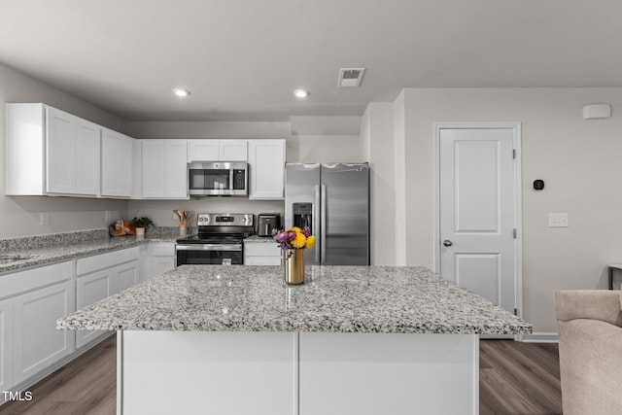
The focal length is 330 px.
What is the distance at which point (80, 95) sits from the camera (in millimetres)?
3512

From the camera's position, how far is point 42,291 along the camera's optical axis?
2.41 metres

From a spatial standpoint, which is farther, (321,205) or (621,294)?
(321,205)

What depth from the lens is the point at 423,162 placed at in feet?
10.9

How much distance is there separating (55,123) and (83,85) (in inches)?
22.8

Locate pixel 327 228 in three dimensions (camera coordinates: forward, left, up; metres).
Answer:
(3.68, -0.18, -0.24)

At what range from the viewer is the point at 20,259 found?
2.41 m

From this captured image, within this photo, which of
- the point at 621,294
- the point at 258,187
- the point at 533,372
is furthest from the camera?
the point at 258,187

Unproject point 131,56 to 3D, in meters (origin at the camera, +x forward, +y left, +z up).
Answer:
(2.61, 1.41, 1.18)

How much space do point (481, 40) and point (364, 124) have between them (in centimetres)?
183

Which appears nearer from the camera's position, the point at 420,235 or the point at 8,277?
the point at 8,277

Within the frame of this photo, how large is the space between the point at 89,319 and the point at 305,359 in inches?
30.3

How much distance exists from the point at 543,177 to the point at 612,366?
89.7 inches

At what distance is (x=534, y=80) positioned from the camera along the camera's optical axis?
10.2 ft

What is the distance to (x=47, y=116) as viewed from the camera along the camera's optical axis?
2775mm

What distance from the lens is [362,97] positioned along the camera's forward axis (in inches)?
141

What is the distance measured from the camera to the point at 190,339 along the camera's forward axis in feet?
4.18

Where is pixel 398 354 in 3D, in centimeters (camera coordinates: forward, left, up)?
(126, -33, -55)

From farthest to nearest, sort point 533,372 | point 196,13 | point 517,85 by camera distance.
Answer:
point 517,85, point 533,372, point 196,13

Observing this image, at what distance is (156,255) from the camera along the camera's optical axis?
12.6ft

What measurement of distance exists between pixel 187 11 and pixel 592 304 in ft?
9.15

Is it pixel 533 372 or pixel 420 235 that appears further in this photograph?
pixel 420 235

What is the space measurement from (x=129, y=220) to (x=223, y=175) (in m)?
1.52
